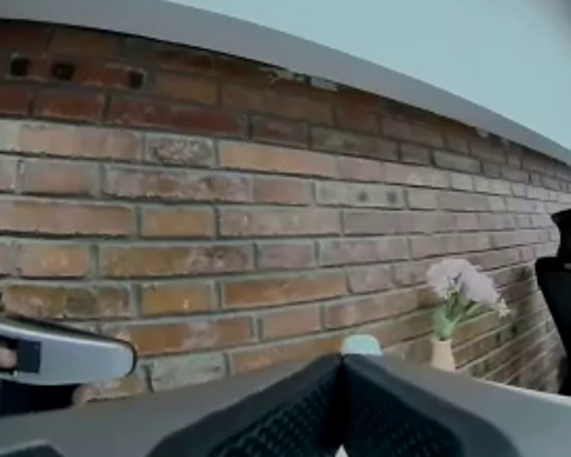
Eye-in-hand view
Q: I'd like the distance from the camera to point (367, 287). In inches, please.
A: 24.4 in
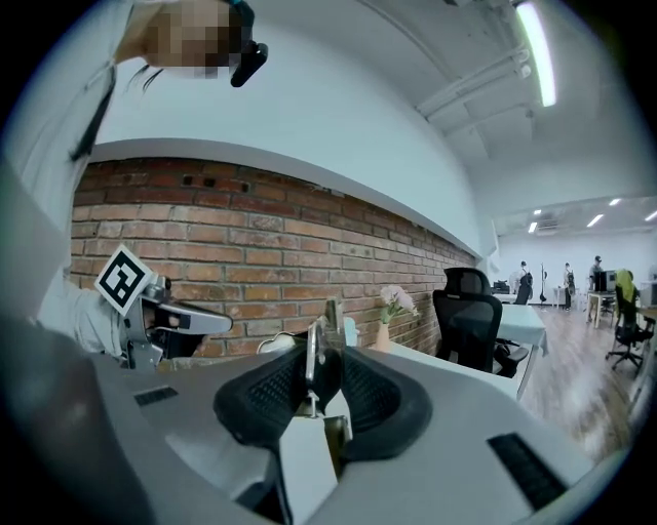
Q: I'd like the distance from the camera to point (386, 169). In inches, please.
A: 23.6 in
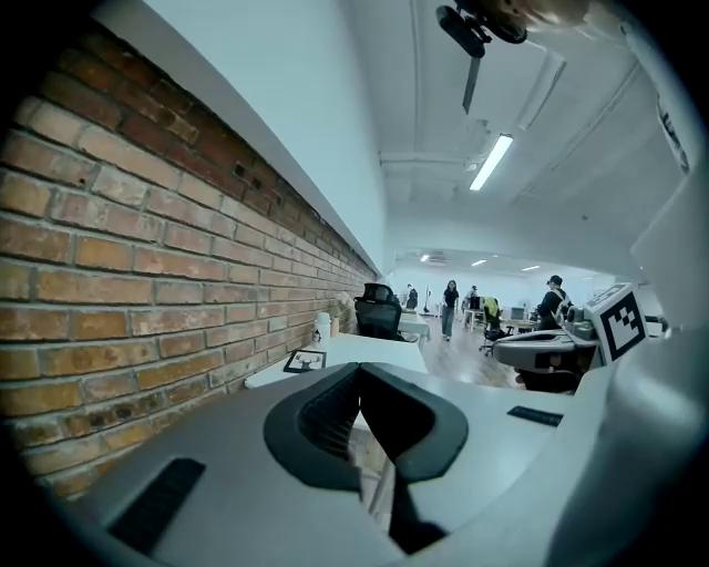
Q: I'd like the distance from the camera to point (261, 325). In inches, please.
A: 20.5 in
